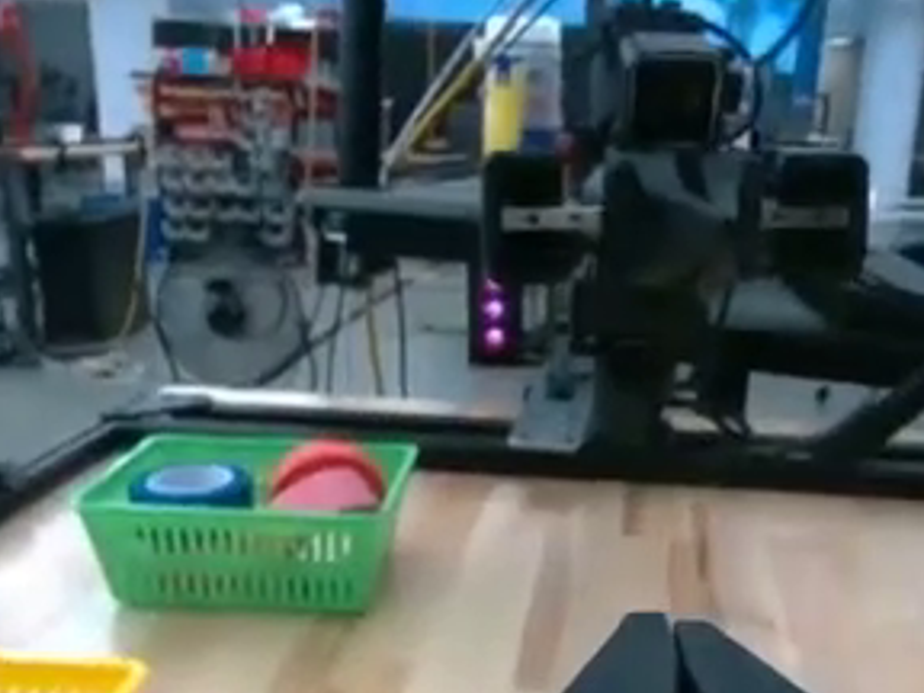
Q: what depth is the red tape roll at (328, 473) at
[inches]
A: 22.2in
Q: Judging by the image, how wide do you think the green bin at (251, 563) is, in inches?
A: 5.7in
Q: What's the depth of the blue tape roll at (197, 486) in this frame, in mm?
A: 520mm
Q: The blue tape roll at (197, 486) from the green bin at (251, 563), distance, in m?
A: 0.058m
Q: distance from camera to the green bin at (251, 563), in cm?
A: 49.3cm
